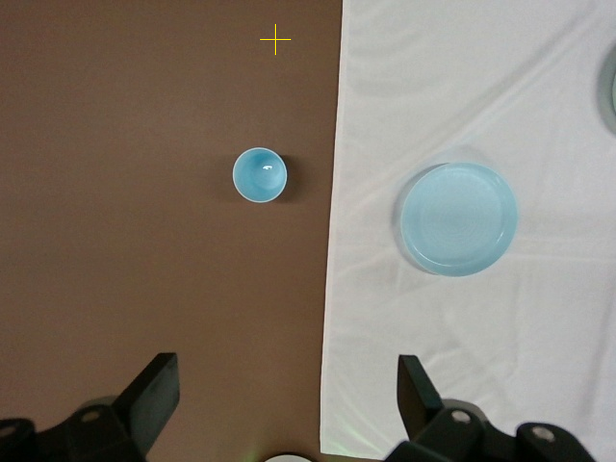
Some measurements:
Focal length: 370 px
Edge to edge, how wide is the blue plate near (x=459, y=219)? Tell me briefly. The blue plate near (x=459, y=219) is roughly 191 mm across.
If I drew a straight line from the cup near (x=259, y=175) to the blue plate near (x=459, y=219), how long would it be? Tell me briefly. The cup near (x=259, y=175) and the blue plate near (x=459, y=219) sit about 331 mm from each other.
